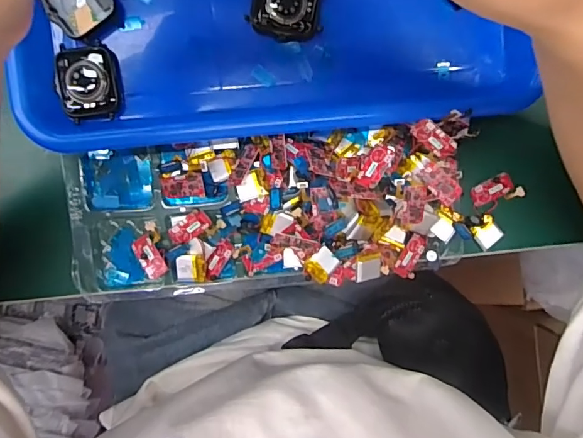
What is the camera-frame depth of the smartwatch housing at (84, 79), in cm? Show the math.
Edge pixels: (88, 45), (88, 119)
Physical size parallel to the image plane ≈ 4.6 cm
Size in pixels = 119 − 45 = 74 px
Focal length ≈ 470 px
Distance from the camera = focal length × physical size / size in pixels = 470 × 4.6 / 74 = 29.2 cm
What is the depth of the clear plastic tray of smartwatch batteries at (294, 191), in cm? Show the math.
Edge pixels: (72, 237), (525, 188)
Physical size parallel to the image plane ≈ 30.3 cm
Size in pixels = √((525 − 72)² + (237 − 188)²) = 456 px
Distance from the camera = focal length × physical size / size in pixels = 470 × 30.3 / 456 = 31.2 cm
